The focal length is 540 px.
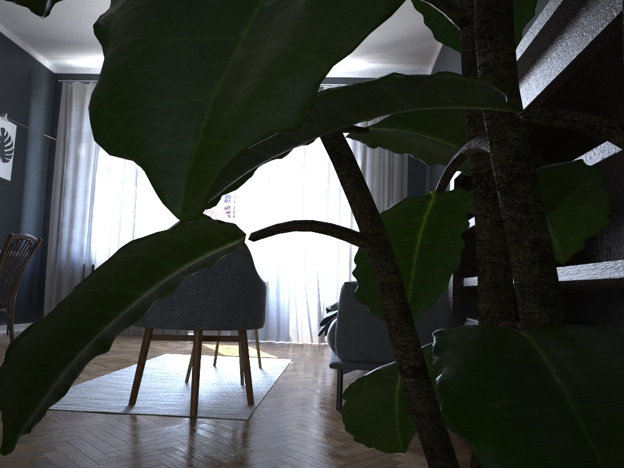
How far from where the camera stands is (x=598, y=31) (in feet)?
3.33

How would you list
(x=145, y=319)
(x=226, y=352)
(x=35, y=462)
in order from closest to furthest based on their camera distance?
(x=35, y=462), (x=145, y=319), (x=226, y=352)

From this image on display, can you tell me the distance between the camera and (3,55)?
5334 millimetres

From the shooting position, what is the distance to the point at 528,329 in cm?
23

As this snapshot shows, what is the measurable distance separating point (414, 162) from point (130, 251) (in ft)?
19.3

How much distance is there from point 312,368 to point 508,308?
3.59 metres

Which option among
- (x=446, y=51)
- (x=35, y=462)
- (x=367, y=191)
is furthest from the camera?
(x=446, y=51)

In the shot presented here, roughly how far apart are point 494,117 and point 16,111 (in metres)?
6.31

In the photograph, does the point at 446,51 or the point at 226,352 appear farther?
the point at 446,51

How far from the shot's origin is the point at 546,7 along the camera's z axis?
1160 millimetres

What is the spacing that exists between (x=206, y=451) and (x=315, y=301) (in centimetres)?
387

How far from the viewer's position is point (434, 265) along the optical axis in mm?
398

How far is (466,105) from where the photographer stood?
8.8 inches

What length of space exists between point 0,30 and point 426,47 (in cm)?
418

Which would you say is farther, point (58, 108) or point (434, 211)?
point (58, 108)

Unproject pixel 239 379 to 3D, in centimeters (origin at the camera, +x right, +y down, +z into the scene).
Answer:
(-43, 81, 319)

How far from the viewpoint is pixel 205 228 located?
0.95 ft

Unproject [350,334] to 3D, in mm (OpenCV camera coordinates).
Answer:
(175, 415, 2447)

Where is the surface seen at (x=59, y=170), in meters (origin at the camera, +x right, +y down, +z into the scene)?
(-2.79, -0.80, 5.98)

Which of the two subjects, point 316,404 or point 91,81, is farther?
point 91,81

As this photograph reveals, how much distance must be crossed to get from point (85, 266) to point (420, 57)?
420 centimetres

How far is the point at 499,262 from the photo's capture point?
0.28 m

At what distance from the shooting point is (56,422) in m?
2.07
